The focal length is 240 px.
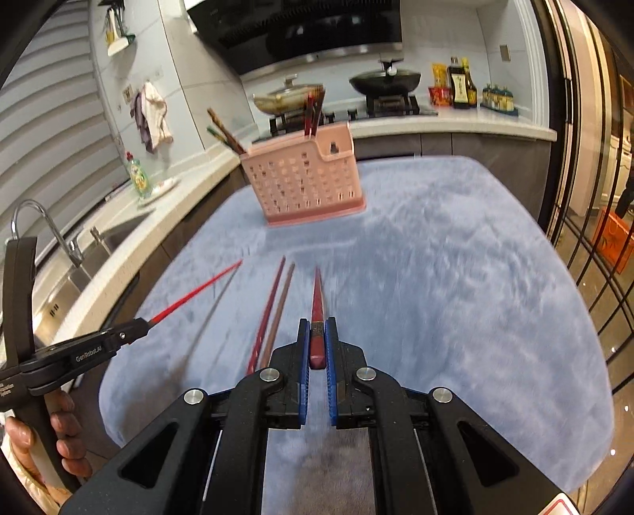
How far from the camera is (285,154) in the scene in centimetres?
35.0

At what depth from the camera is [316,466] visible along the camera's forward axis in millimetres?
149

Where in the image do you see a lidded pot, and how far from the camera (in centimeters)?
(287, 97), 81.9 centimeters

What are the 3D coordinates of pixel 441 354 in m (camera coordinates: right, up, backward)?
(0.112, -0.080, -0.194)

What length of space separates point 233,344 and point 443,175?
1.632ft

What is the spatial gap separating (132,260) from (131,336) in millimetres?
334

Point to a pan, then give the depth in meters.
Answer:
[384, 81], 0.731 meters

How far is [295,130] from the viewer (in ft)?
2.905

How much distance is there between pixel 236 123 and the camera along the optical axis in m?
1.071

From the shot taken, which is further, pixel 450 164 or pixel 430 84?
pixel 430 84

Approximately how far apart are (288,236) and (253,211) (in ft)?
0.570

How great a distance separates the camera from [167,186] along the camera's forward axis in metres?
0.747

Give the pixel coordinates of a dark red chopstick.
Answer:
[317, 293]

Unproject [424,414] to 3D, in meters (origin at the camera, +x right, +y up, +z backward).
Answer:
(0.032, -0.045, -0.059)

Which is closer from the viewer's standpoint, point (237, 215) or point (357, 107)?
point (237, 215)

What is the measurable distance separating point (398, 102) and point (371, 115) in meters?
0.181

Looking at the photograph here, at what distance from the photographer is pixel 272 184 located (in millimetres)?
394

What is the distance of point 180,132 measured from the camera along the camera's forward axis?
79.1cm

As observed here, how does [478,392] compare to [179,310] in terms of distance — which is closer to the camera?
[478,392]

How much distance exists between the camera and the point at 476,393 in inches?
6.07
